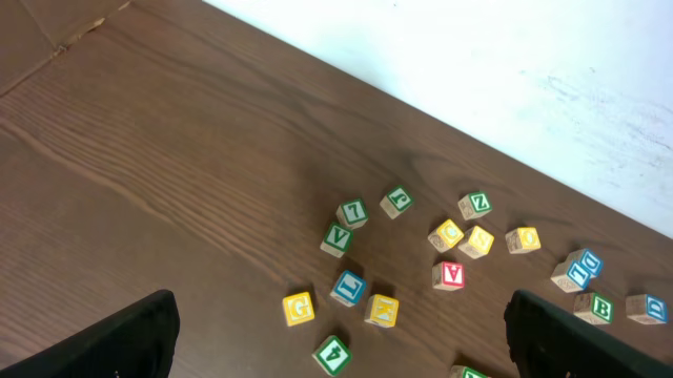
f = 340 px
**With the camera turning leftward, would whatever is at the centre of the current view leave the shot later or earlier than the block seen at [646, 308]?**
later

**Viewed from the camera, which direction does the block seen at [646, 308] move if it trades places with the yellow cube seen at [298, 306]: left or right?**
left

